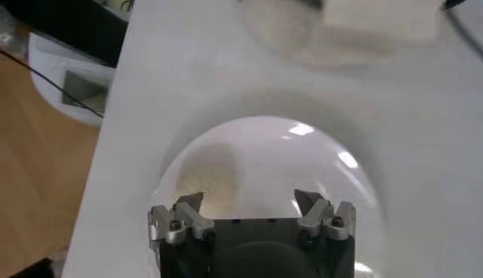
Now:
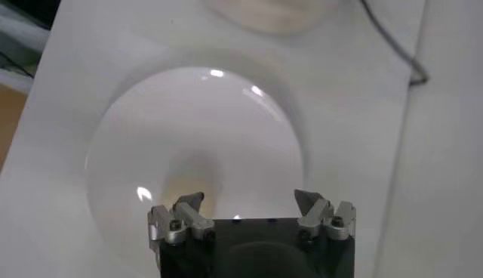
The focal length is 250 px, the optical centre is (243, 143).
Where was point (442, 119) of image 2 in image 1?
out of view
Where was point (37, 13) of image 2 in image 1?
[99, 54]
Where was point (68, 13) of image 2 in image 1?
[125, 70]
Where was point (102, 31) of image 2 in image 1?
[157, 84]
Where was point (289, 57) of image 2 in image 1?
[356, 93]
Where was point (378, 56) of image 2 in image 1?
[469, 80]
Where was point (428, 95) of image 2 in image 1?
out of view
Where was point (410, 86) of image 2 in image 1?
out of view
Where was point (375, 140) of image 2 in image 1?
[470, 184]
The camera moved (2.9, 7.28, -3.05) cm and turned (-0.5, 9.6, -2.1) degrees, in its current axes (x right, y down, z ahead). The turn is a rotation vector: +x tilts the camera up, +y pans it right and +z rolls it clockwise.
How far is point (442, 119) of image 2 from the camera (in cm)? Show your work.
In image 1: out of view, so can't triangulate
Depth ~ 46.4 cm
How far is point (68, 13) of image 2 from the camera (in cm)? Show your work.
In image 1: (125, 70)
Lens distortion: small
Corrected for the turn = (125, 70) rotated by (0.5, -9.6, 2.1) degrees = (72, 55)
Shift in y = 55 - 13 = 42 px
Pixels from centre = 55 - 143 = -88 px
Depth = (focal length * move down - pixels from centre * move ahead) / shift = (250 * 7.28 - (-88) * (-3.05)) / 42 = (1820 - 268.4) / 42 = 1551.6 / 42 = 36.9 cm
